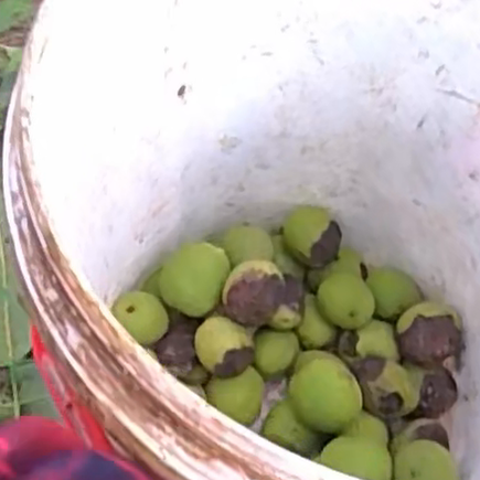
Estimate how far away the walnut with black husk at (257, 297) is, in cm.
54.6
